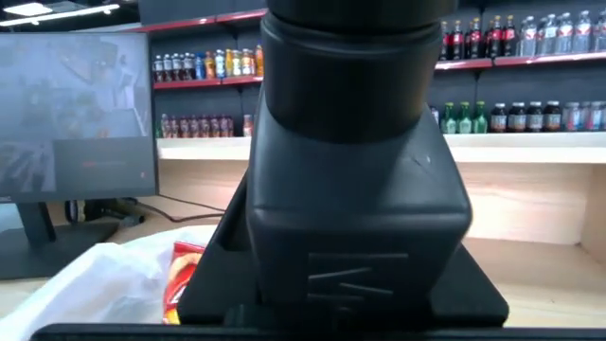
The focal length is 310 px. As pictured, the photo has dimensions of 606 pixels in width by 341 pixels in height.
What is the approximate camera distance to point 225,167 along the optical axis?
0.597 m

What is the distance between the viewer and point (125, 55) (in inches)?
20.79

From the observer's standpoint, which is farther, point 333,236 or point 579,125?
point 579,125

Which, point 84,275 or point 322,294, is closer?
point 322,294

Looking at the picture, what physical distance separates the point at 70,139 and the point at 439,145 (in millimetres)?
630

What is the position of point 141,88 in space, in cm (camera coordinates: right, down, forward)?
(-27.4, -13.8, 52.5)

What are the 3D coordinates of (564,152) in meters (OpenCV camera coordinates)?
(0.322, -0.021, 0.377)

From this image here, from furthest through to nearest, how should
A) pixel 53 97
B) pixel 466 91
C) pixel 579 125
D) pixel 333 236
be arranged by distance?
pixel 466 91 > pixel 579 125 > pixel 53 97 > pixel 333 236

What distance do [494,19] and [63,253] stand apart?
194.8cm

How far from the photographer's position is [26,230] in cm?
57.0

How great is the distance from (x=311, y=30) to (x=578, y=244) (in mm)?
597

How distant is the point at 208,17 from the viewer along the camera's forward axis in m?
1.711

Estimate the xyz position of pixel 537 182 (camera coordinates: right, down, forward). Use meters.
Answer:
(0.353, 0.019, 0.461)

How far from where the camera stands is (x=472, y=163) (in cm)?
48.3

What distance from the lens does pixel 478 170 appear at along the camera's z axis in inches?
19.00

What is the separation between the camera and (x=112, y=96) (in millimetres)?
527

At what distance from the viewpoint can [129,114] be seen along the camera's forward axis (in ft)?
1.727

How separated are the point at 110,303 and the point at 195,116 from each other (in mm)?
1658

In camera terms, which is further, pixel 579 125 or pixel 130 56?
pixel 579 125

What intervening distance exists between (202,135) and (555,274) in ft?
5.406

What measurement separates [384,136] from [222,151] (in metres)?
0.466

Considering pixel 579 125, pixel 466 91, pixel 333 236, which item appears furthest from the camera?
pixel 466 91

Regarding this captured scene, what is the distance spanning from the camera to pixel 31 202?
52.2 cm
